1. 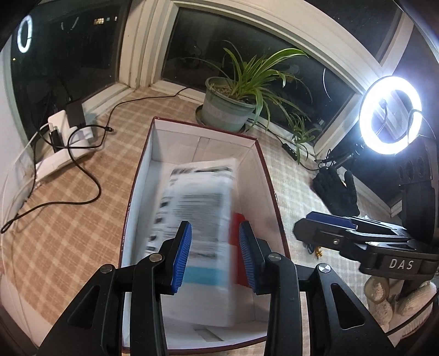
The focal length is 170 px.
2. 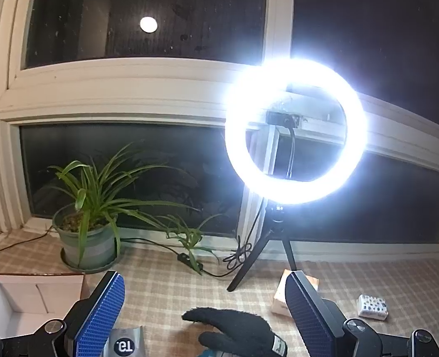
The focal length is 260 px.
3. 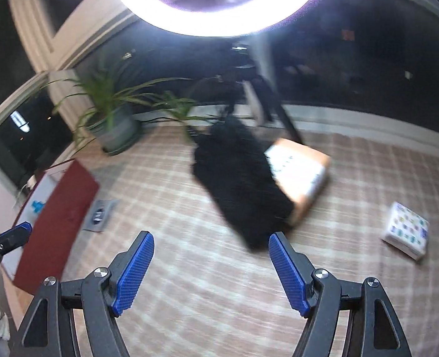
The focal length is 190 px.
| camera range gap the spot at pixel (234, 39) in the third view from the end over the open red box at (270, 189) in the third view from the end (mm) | 117 |
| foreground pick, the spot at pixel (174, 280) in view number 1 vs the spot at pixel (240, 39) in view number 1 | spot at pixel (174, 280) in view number 1 |
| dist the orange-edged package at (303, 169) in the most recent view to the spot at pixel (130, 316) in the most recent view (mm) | 307 |
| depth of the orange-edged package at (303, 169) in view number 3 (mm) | 236 |
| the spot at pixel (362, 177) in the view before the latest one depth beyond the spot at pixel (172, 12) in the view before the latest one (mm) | 176 |
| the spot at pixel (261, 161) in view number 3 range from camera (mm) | 214 |
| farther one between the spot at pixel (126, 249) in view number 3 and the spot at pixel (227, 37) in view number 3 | spot at pixel (126, 249) in view number 3 |
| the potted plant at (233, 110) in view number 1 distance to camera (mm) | 359 |
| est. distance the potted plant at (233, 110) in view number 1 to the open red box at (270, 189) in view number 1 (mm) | 218 |
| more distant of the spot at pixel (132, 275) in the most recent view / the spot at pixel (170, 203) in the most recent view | spot at pixel (170, 203) in the most recent view |
